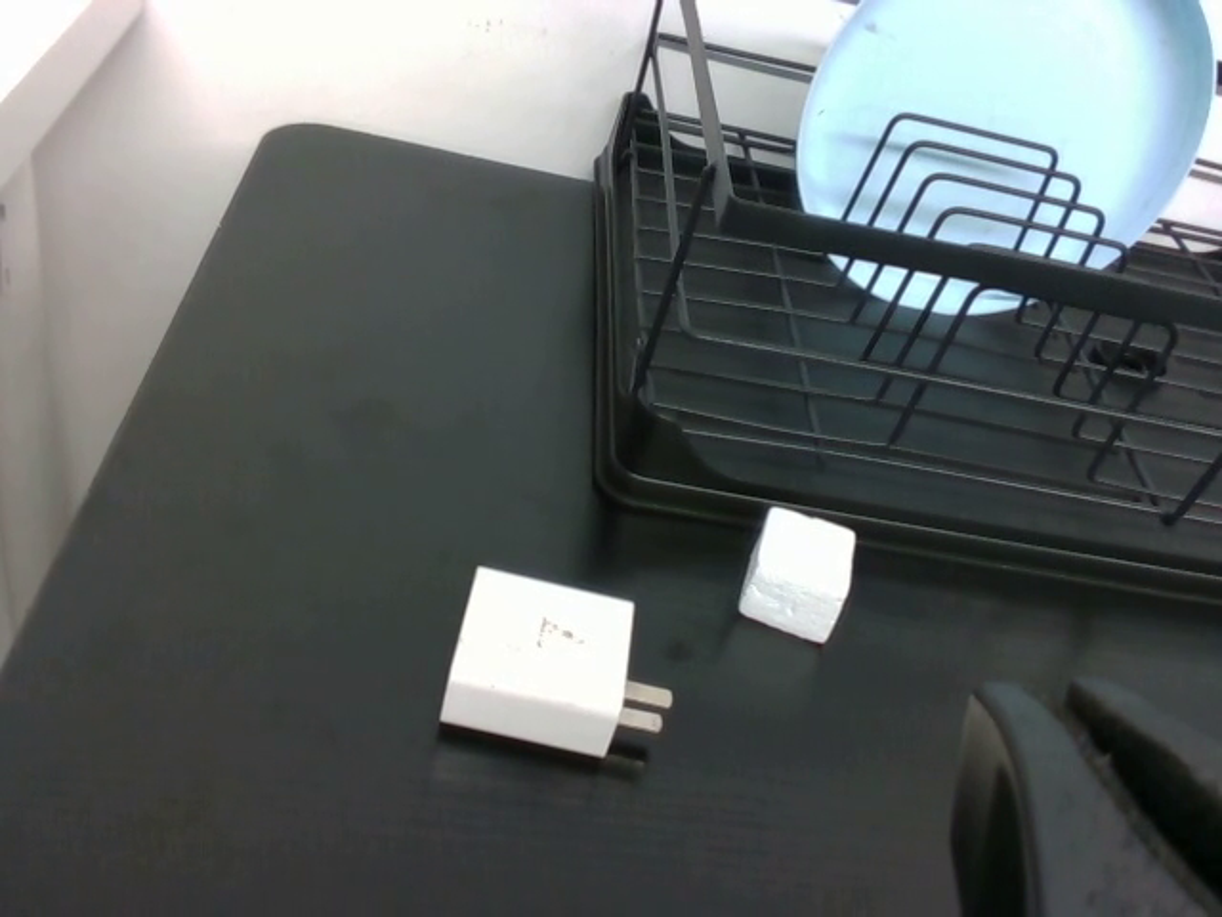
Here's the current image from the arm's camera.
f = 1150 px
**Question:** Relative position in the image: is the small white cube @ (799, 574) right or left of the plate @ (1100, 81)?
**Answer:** Left.

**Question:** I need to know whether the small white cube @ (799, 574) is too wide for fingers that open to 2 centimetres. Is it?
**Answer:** Yep.

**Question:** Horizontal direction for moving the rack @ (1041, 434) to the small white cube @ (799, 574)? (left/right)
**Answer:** Left.

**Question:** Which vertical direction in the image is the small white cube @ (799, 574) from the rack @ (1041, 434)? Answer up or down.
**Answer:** Down.

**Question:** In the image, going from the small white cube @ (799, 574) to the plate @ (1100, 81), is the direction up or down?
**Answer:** Up.

